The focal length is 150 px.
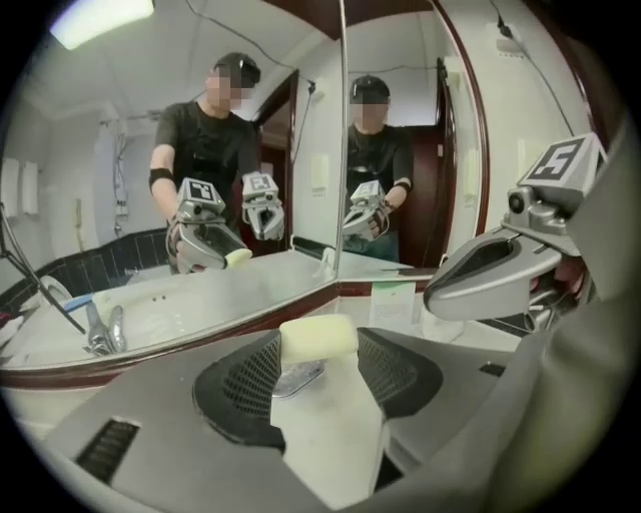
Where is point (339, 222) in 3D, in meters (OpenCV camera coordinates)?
(0.038, -0.055, 0.256)

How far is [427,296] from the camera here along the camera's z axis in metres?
0.10

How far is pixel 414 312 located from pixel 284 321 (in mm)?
291

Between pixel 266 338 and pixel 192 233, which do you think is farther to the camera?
pixel 192 233

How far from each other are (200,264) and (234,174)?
579 millimetres

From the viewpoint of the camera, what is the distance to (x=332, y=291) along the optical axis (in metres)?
0.28

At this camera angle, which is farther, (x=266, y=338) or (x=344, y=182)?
(x=344, y=182)

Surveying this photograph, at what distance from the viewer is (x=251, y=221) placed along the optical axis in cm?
34.5

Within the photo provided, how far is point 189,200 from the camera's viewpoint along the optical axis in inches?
8.24

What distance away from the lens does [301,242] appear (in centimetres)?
82.8

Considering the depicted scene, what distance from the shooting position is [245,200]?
14.74 inches

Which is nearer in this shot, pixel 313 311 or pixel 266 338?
pixel 266 338

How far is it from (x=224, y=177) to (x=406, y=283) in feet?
2.56

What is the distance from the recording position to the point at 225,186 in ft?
1.95

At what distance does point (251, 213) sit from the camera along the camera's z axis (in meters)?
0.36

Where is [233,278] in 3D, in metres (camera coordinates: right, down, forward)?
(-0.347, 0.098, 0.581)

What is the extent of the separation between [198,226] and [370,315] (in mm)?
355
